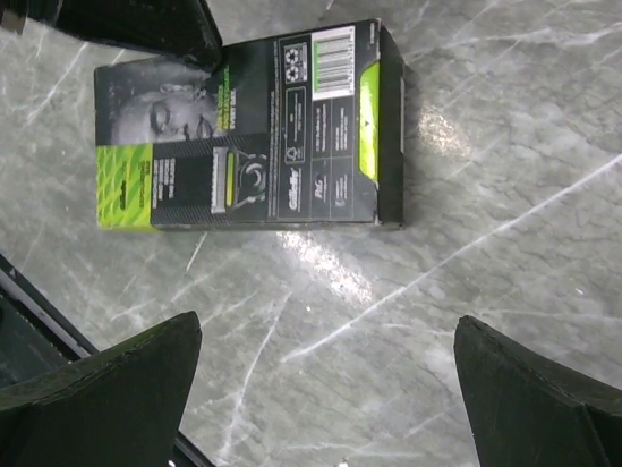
<question>What's the distance from my viewpoint to the black-and-lime box in centimeters? No need to be exact.</question>
<answer>23 cm</answer>
<question>Would you mind estimating how wide the black-and-lime box is in centimeters? No need to be exact.</question>
<answer>10 cm</answer>
